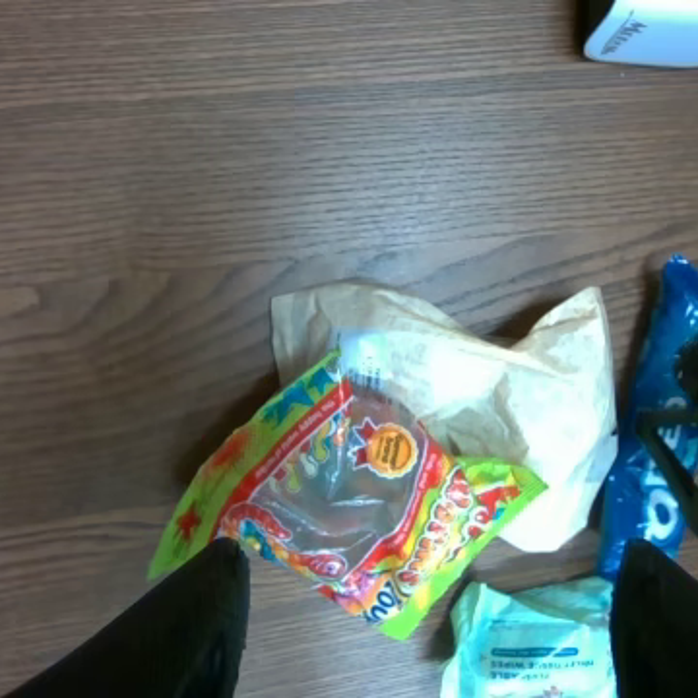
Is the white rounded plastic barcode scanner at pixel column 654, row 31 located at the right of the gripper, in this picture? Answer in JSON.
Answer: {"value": true}
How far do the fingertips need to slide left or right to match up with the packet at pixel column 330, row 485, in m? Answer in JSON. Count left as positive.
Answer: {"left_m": 0.04}
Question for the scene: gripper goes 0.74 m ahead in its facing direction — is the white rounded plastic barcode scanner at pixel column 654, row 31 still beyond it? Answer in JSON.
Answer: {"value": false}
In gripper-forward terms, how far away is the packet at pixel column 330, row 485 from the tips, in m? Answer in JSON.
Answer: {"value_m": 0.16}
